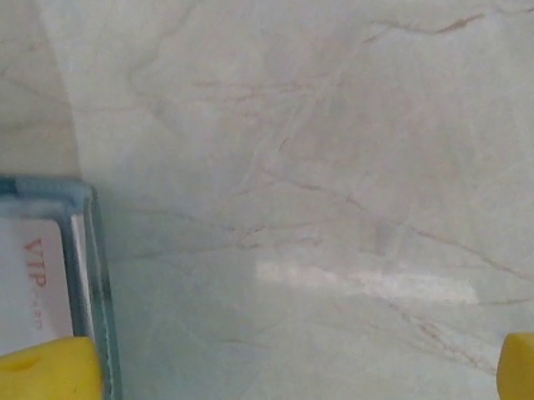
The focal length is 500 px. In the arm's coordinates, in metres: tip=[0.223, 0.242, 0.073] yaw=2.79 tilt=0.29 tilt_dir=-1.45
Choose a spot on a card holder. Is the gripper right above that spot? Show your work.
Card holder: at (95, 249)
Going straight down, the gripper lands at: (323, 249)
Error right in the picture ≈ -0.072 m
Error up in the picture ≈ -0.001 m
Picture right, in the arm's axes = (cos(yaw), sin(yaw)) = (cos(2.79), sin(2.79)) = (-0.939, 0.344)
Picture up, in the arm's axes = (-sin(yaw), cos(yaw)) = (-0.344, -0.939)
Move = error right × picture right + error up × picture up = -0.072 × (-0.939, 0.344) + (-0.001) × (-0.344, -0.939) = (0.068, -0.024) m
Goal = tip + move = (0.223, 0.242) + (0.068, -0.024) = (0.291, 0.218) m
Length of the move = √(0.068² + (-0.024)²) = 0.072 m
Lined up (within 0.02 m)? 0.072 ≥ 0.02, so no
